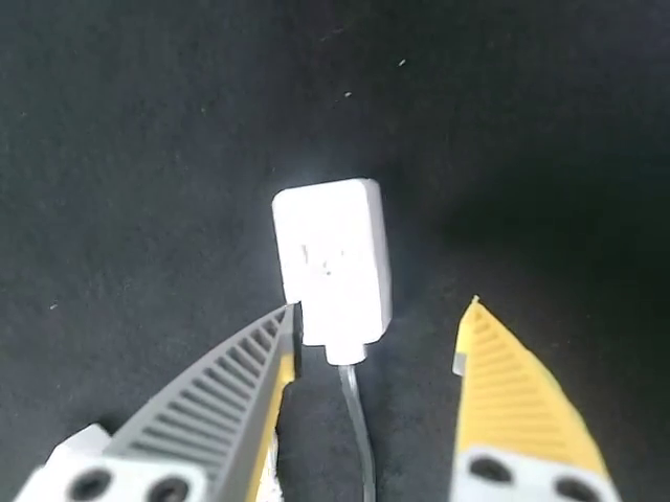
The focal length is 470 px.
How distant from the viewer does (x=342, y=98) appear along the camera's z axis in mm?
158

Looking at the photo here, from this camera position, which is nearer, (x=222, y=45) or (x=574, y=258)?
(x=574, y=258)

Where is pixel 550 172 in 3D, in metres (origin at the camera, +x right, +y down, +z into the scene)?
(0.067, -0.021, 0.141)

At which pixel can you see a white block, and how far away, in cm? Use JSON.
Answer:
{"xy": [333, 256], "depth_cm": 14.6}

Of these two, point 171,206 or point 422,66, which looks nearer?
point 422,66

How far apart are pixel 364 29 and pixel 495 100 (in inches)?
1.86

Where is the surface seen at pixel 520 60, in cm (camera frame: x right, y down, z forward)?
(5.7, -5.4, 14.0)

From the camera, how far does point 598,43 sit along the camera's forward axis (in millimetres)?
133

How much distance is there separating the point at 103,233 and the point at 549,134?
0.170m

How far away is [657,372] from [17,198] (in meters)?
0.251

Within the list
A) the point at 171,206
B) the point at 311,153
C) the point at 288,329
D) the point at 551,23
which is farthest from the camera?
the point at 171,206

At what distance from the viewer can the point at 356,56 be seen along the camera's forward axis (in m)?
0.155

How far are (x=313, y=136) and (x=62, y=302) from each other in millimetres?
136

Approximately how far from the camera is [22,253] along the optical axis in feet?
0.704

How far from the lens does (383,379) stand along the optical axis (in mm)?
167

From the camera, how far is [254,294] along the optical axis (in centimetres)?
17.9

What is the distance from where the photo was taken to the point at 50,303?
0.698 ft

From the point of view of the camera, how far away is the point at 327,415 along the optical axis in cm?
17.6
